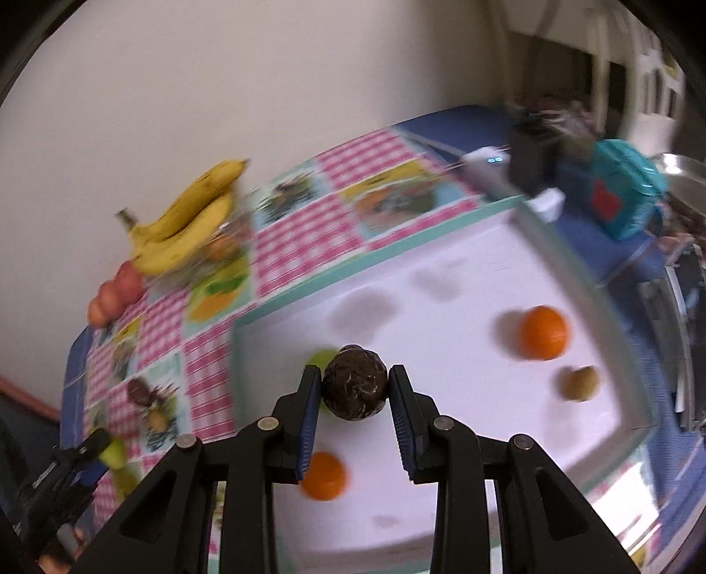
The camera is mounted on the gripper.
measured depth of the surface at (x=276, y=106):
31.6 cm
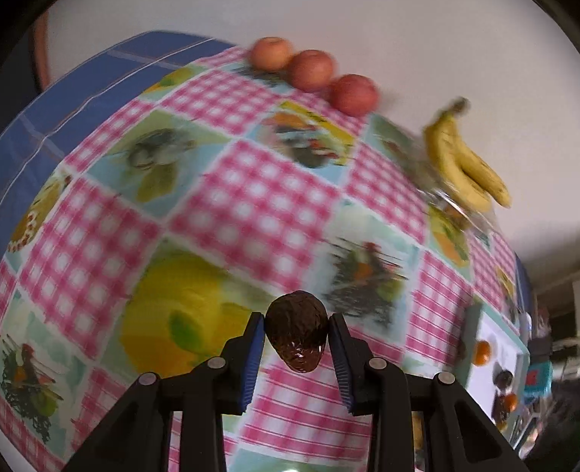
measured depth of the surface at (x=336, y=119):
31.2 cm
